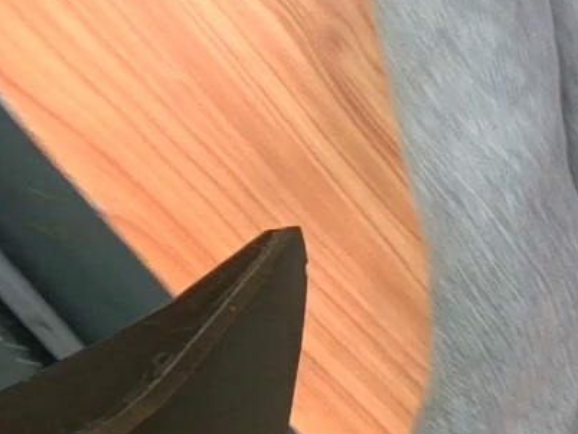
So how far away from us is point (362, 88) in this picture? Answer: Approximately 23.3 cm.
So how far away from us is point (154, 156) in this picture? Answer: Approximately 24.8 cm.
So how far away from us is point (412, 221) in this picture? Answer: Approximately 23.6 cm.
